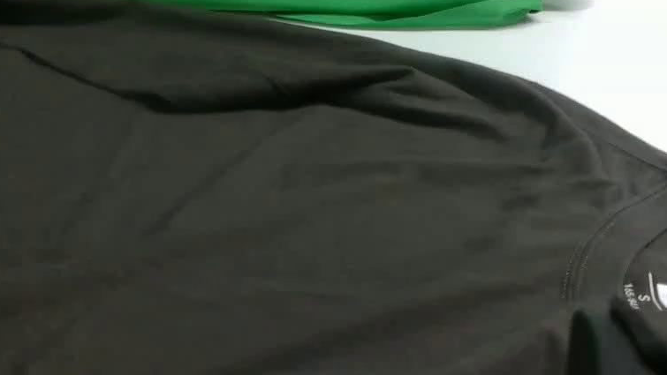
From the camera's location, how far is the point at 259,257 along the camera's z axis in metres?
0.394

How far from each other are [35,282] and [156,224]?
0.207 feet

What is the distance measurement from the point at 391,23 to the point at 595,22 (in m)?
0.172

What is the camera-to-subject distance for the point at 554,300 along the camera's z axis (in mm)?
365

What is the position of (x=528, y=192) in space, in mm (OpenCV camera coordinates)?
(109, 3, 440)

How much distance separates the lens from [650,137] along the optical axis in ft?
1.622

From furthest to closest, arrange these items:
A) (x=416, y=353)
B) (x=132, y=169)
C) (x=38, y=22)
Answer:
(x=38, y=22), (x=132, y=169), (x=416, y=353)

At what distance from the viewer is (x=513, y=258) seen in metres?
0.391

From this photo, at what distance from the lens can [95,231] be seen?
0.414 meters

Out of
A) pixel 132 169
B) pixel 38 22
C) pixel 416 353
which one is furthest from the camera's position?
pixel 38 22

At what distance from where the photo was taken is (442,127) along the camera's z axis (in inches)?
20.18

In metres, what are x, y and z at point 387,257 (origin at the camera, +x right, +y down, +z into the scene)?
(0.027, 0.034, 0.394)

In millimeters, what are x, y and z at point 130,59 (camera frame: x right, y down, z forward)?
(-145, -92, 584)

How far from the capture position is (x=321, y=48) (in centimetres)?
59.7

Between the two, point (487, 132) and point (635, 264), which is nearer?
point (635, 264)

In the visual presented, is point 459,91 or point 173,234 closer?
point 173,234

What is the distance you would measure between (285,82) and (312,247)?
17.1 centimetres

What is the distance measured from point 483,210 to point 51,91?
0.979ft

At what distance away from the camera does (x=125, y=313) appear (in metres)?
0.364

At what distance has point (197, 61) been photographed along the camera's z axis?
57.7 cm

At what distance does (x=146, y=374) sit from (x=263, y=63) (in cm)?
28.4

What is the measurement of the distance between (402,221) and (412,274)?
4.2 cm

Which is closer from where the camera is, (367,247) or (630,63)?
(367,247)
